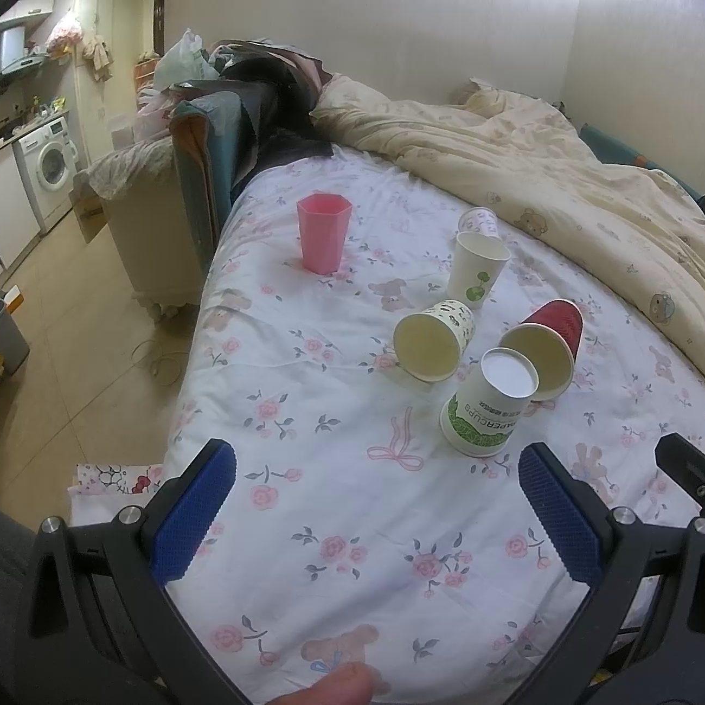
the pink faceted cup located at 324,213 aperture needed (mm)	58
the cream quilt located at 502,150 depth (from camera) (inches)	29
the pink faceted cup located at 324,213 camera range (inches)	14
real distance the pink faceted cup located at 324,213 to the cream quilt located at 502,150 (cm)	66
